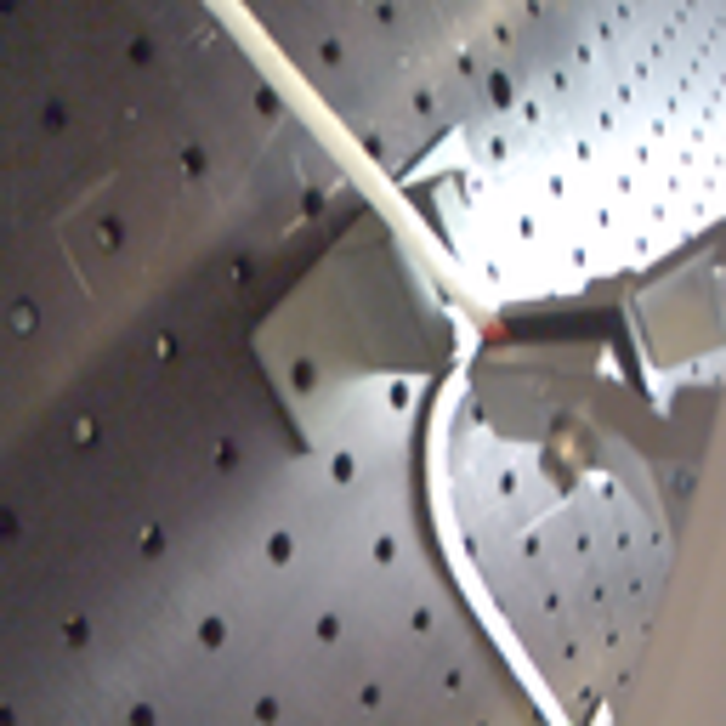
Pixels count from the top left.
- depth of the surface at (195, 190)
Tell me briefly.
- 13.8 cm, roughly.
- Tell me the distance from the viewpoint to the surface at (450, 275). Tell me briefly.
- The surface at (450, 275) sits about 13.1 cm away.
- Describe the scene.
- A white cable runs across a metal surface covered with a grid of holes, bending sharply near the middle of the view. Grey bent metal pieces sit on the surface around the bend, and a dark, narrow part with a reddish tip reaches the cable from the right. The picture is blurry, with a bright glare at the upper right.
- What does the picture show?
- A blurry close-up of a white cable bending beside grey metal brackets on a perforated metal surface.
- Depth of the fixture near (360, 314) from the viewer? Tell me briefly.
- Roughly 15.7 cm from the viewpoint.
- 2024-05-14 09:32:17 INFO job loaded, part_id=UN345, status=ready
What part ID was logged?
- UN345
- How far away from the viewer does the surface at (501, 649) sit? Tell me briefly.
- Roughly 20.1 cm from the viewpoint.
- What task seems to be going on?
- It looks like a white cable is being handled or routed around metal brackets.
